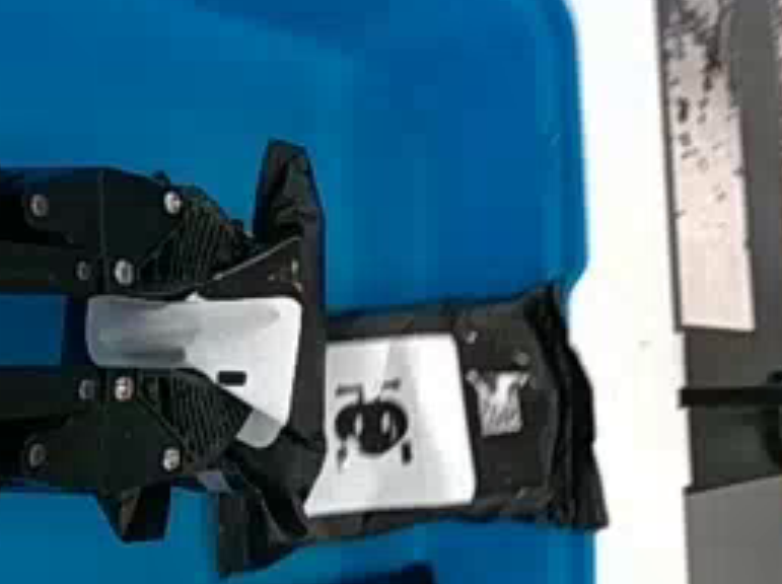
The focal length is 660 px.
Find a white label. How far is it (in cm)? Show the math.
Pixel: (400, 460)
Edge pixels: (378, 341), (392, 508)
Apparent size = √((392 − 378)² + (508 − 341)²) = 168 px
Actual size ≈ 5.0 cm
Depth = focal length × actual size ÷ apparent size = 660 × 5.0 ÷ 168 = 19.6 cm
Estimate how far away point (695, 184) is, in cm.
193.9
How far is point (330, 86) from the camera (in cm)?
27.6
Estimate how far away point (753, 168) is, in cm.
218.4
